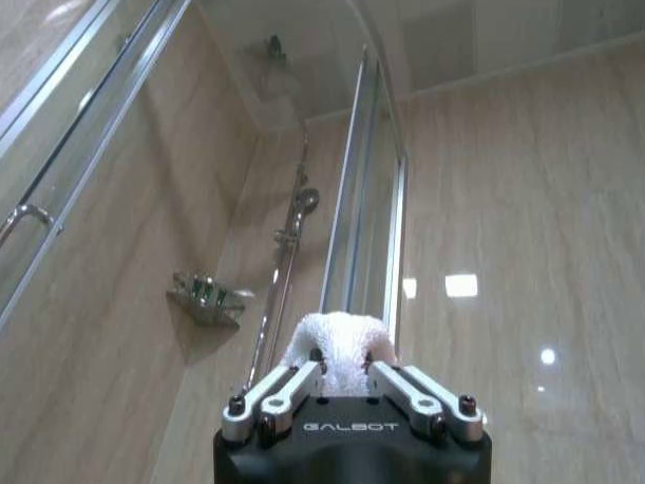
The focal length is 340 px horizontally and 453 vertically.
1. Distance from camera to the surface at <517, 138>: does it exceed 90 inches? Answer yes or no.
No
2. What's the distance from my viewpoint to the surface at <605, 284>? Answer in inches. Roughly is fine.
40
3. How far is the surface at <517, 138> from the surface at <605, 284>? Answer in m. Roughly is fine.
0.52
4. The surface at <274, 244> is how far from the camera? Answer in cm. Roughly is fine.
150
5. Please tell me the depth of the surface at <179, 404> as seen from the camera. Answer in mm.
1321
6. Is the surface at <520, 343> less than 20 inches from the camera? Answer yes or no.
No
